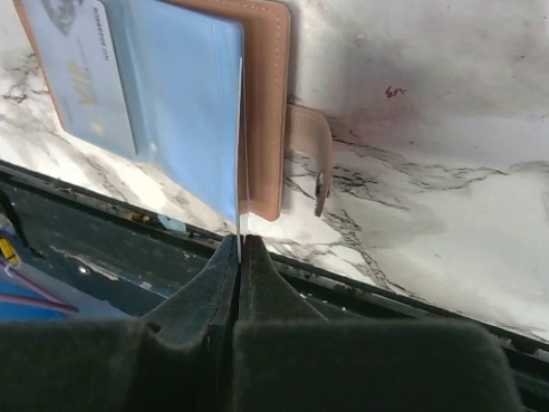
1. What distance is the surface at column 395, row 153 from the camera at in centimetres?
The distance from the camera to the surface at column 395, row 153 comes out to 17.0 cm.
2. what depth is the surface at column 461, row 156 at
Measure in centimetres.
The estimated depth of the surface at column 461, row 156 from the camera is 15.8 cm.
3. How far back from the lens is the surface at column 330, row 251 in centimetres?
From where the picture was taken, the surface at column 330, row 251 is about 22.4 cm away.
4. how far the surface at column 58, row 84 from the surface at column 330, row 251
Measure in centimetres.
Measured point to point, the surface at column 58, row 84 and the surface at column 330, row 251 are 17.2 cm apart.
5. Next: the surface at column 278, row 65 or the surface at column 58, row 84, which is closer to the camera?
Of the surface at column 278, row 65 and the surface at column 58, row 84, the camera is closer to the surface at column 278, row 65.
